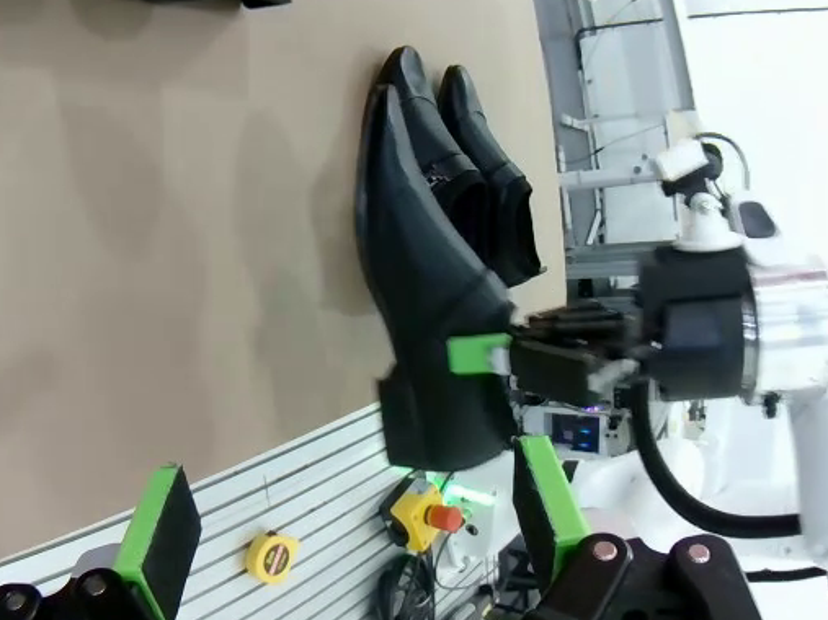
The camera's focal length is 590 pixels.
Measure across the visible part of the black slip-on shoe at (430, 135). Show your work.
Actual size ~ 21.9 cm
Endpoints: (390, 55), (485, 243)
Apparent size = sqrt((485 - 390)**2 + (243 - 55)**2) = 211 px
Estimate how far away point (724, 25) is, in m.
3.245
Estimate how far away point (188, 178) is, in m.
0.427
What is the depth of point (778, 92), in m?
3.074
